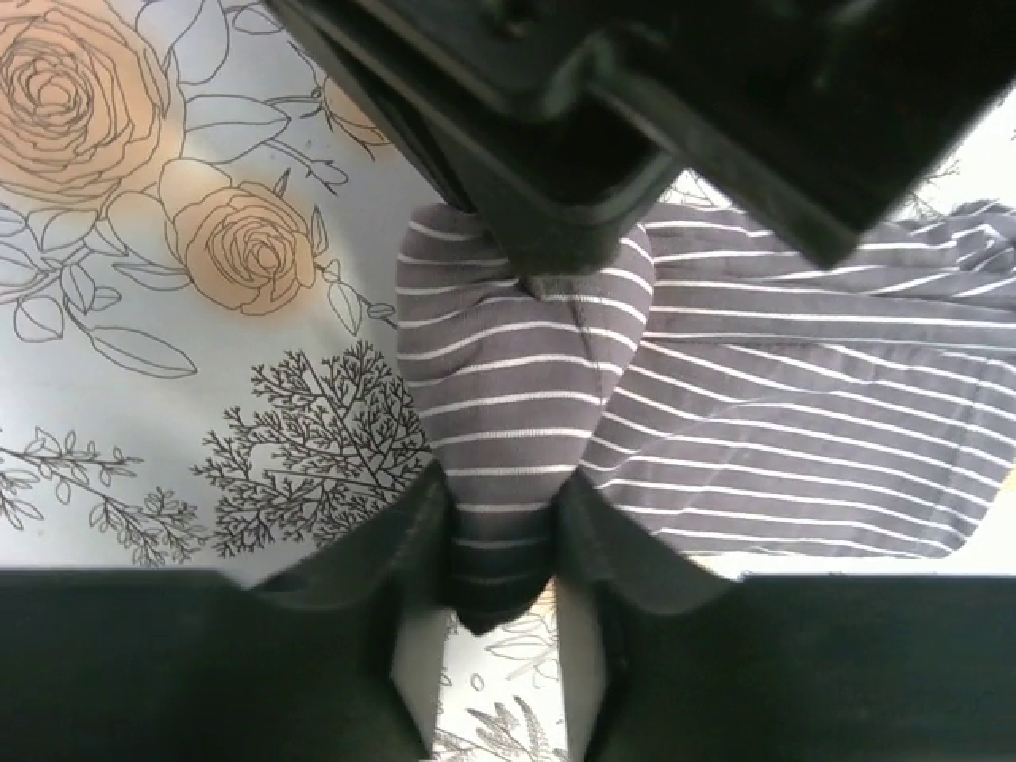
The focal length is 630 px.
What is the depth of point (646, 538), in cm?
9.2
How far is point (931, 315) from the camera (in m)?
0.170
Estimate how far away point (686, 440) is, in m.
0.160
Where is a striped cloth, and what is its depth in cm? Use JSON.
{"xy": [756, 400], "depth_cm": 16.3}
